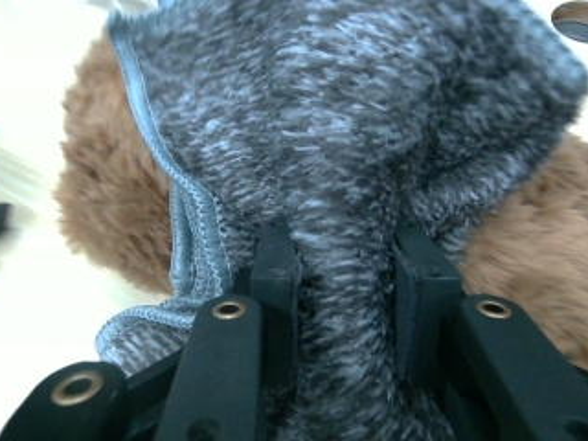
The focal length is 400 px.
farther one between the spot at column 278, row 223 and the spot at column 19, row 57 = the spot at column 19, row 57
the spot at column 247, row 169 range from camera = 9.4 centimeters
Euclidean the spot at column 247, row 169–the spot at column 250, row 21 = 3.4 centimeters
line length the spot at column 278, row 223 to the spot at column 390, row 193 = 2.6 centimeters
range the spot at column 19, row 57 to the spot at column 280, row 118 = 35.1 centimeters
estimated depth of the spot at column 250, row 21 = 9.2 centimeters
the spot at column 219, row 193 depth value = 9.9 centimeters
